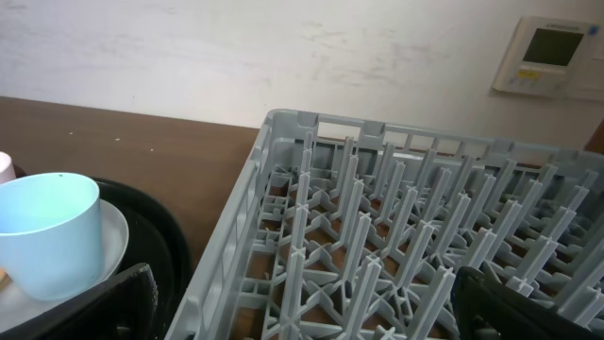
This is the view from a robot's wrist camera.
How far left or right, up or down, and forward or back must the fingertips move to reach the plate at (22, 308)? left 8.7 inches, down 5.1 inches, forward 4.0 inches
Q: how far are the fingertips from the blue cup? about 7.9 inches
